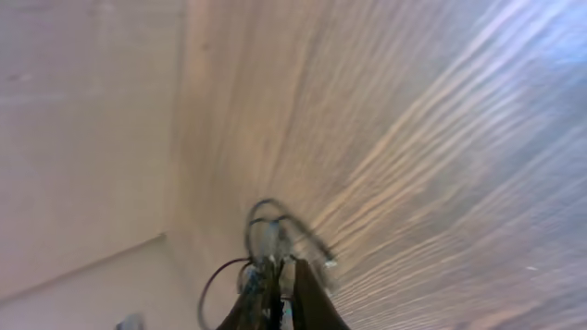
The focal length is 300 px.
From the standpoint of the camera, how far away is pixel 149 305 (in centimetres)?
95.8

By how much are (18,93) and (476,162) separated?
22.52 inches

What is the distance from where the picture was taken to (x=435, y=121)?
22.8 cm

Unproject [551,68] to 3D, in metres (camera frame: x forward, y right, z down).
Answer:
(0.171, 0.147, -0.055)

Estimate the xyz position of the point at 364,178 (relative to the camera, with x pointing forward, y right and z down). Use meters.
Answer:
(0.298, 0.070, 0.014)

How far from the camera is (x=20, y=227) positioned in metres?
0.625

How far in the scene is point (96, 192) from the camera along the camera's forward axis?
2.222 ft

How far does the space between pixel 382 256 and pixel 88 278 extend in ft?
3.246

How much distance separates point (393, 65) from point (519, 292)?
196 millimetres

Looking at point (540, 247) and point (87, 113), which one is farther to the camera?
point (87, 113)

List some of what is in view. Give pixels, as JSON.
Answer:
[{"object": "cables", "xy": [287, 215]}]

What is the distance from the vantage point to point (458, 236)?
24.3 cm

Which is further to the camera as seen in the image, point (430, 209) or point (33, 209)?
point (33, 209)

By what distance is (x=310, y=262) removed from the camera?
417 mm

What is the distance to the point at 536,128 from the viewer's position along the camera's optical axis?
0.184 meters

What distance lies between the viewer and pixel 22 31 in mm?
368

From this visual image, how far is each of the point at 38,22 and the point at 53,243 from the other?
57.9 centimetres

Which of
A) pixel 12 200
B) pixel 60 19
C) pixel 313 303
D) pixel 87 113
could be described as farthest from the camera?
pixel 12 200
